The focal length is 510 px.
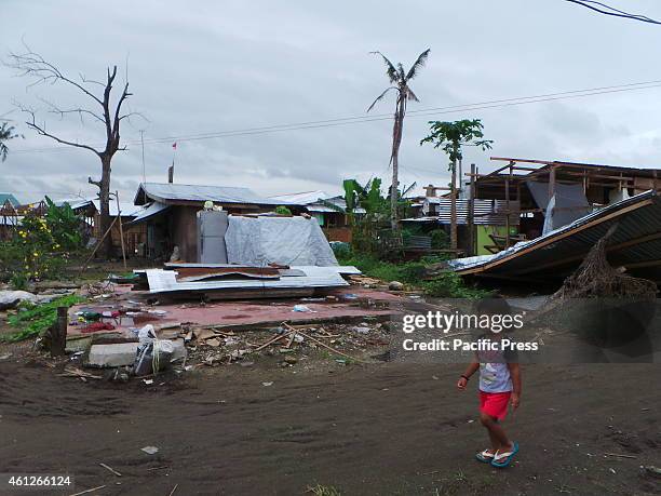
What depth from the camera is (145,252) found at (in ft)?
73.4

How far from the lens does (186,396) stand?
4.89m

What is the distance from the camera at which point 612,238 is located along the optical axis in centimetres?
916

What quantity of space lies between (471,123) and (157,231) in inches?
506

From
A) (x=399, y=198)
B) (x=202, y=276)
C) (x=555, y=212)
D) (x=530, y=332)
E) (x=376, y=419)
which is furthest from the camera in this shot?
(x=399, y=198)

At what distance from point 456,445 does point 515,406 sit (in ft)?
2.15

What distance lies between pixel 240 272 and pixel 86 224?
69.1ft

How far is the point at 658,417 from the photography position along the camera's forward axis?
14.4 feet

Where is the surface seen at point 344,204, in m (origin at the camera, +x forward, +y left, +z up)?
(26.67, -0.70, 2.24)

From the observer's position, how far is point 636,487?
3.18 m

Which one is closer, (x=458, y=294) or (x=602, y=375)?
(x=602, y=375)

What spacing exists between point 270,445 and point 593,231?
7554 millimetres

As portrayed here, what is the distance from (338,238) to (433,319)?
12.2m

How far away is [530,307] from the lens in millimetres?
9906

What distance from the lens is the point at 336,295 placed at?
10.4 m

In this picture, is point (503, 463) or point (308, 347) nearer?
point (503, 463)

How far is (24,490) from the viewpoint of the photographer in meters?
3.05

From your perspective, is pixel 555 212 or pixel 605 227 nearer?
pixel 605 227

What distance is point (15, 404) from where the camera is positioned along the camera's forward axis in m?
4.61

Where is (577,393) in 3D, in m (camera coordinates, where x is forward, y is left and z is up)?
(5.01, -2.40, -1.42)

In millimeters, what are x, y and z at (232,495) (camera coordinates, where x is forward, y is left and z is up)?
(2992, 569, -1439)

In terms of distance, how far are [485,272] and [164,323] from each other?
7274 mm

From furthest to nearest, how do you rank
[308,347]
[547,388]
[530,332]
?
1. [530,332]
2. [308,347]
3. [547,388]
